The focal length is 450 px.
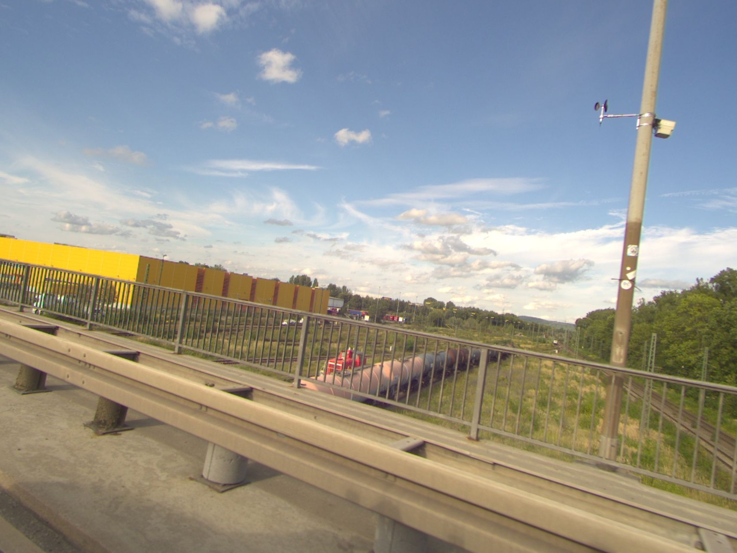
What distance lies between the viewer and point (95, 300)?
28.0 feet

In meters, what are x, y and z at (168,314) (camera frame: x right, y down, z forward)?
(-3.35, 0.61, 7.60)

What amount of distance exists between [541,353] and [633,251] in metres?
1.33

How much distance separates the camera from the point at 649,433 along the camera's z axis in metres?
47.3

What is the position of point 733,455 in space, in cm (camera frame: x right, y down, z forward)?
(3911, 1848, 4813)

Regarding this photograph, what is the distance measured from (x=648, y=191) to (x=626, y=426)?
52.9m

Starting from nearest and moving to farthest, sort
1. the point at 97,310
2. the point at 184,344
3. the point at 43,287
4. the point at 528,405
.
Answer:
1. the point at 184,344
2. the point at 97,310
3. the point at 43,287
4. the point at 528,405

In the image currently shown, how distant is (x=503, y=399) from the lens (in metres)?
58.7

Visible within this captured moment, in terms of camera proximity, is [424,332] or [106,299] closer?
[424,332]

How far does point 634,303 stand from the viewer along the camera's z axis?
447cm

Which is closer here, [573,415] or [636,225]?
[636,225]

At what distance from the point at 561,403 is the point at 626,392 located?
203 feet

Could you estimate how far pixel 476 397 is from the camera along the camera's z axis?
5828cm

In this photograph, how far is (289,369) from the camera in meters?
58.3

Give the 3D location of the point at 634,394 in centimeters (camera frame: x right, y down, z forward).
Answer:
(243, 103, 411)

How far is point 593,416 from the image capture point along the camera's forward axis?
156 feet

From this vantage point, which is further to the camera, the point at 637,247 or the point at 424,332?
the point at 424,332

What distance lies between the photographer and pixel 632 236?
4535 millimetres

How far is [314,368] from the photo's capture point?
209ft

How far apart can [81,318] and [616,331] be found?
29.5ft

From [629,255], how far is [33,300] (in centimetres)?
1075

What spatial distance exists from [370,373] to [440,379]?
112ft

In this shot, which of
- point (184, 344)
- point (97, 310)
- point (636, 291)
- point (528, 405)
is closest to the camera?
point (636, 291)
